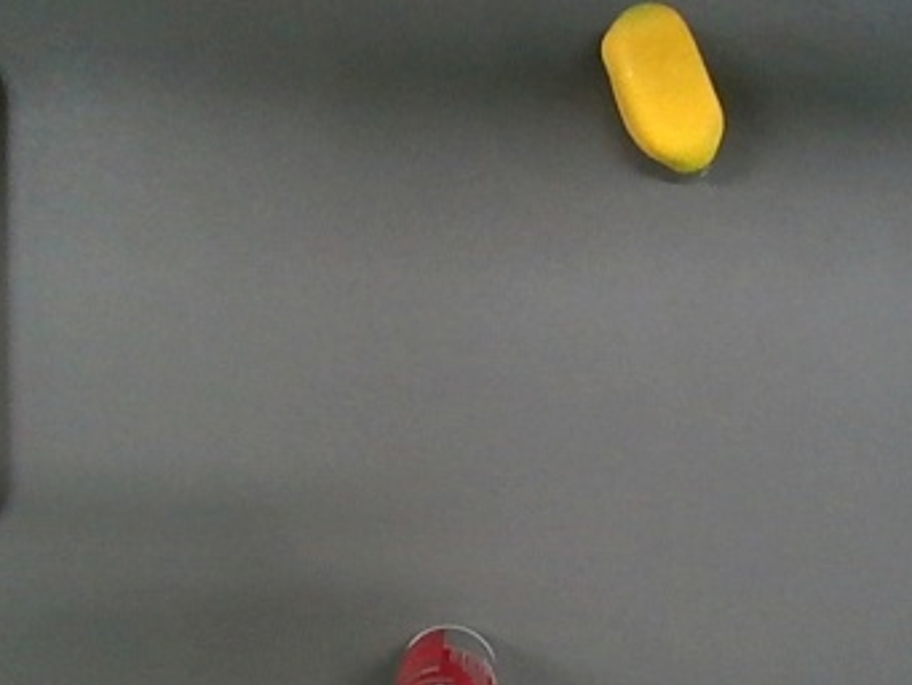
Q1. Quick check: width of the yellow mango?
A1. About 46 millimetres.

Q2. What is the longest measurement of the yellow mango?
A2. About 85 millimetres.

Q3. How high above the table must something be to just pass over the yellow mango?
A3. About 48 millimetres.

